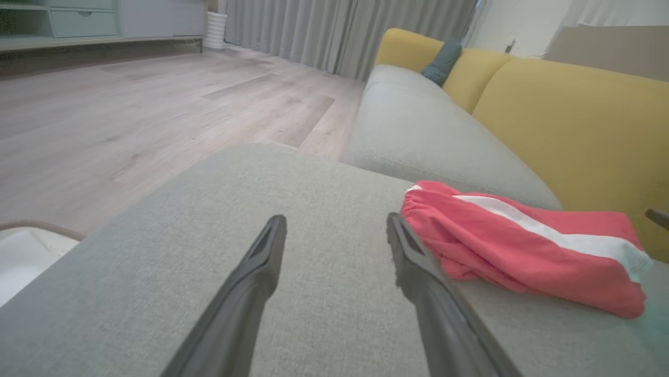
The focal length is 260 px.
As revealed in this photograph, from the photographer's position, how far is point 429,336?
0.227 ft

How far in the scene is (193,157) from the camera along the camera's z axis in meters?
1.002

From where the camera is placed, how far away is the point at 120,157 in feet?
2.946

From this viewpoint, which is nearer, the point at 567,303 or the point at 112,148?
the point at 567,303

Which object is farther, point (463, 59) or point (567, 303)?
point (463, 59)

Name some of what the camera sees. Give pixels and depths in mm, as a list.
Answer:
- garment [522, 246]: 241 mm

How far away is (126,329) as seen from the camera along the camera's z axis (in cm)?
16.6

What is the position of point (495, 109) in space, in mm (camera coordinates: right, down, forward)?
(784, -439, 1224)

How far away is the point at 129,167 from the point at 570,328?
115.2 cm

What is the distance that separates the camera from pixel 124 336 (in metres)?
0.163

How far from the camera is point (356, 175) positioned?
16.40 inches

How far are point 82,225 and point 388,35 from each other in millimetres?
2793

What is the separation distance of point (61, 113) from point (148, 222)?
131.7cm

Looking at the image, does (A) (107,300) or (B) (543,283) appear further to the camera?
(B) (543,283)

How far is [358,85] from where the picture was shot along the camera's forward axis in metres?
3.164

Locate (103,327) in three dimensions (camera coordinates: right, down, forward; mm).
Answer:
(-156, 86, 165)

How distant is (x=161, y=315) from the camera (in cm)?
17.7

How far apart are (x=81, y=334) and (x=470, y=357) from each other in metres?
0.229
